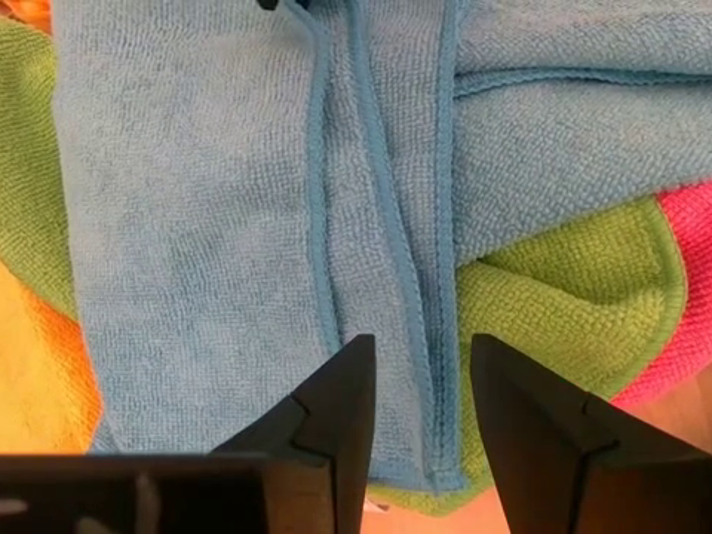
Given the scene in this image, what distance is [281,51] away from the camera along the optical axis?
0.16 meters

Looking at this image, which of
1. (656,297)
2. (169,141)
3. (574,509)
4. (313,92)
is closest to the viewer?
(574,509)

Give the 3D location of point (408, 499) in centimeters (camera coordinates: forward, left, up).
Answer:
(15.9, -1.8, -7.8)

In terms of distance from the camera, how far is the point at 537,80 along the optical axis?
5.72 inches

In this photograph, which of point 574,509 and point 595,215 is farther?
point 595,215

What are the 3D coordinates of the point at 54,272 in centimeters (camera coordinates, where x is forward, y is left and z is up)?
(20.4, 12.4, -0.2)

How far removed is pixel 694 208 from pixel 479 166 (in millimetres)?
58

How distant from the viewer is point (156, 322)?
173mm

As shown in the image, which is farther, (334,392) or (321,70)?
(321,70)

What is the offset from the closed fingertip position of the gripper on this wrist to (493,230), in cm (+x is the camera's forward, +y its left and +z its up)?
(2.2, -2.1, 2.9)

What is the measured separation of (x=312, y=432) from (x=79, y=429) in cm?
18.9

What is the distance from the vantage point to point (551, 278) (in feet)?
0.45

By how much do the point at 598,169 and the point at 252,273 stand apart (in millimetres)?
103

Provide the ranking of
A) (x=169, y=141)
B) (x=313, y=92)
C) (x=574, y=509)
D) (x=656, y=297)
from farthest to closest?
1. (x=169, y=141)
2. (x=313, y=92)
3. (x=656, y=297)
4. (x=574, y=509)

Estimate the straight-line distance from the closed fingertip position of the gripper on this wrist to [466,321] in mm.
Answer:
33

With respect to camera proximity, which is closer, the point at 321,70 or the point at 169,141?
the point at 321,70

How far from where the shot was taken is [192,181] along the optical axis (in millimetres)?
161

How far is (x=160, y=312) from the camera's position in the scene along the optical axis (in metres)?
0.17

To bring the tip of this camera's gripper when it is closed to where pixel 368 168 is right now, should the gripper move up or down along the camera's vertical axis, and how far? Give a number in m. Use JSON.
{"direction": "up", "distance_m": 0.047}

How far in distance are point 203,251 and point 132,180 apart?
0.134 feet

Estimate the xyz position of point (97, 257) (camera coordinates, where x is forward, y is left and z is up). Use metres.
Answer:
(0.183, 0.095, 0.004)

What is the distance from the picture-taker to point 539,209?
12.6 centimetres

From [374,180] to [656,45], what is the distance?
3.60 inches

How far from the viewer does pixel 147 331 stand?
175 millimetres

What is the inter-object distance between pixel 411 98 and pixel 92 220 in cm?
12.7

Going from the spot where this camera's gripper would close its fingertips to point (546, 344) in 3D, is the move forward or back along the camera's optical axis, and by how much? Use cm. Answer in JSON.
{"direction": "forward", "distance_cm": 2.2}

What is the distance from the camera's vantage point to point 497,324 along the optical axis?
133 millimetres
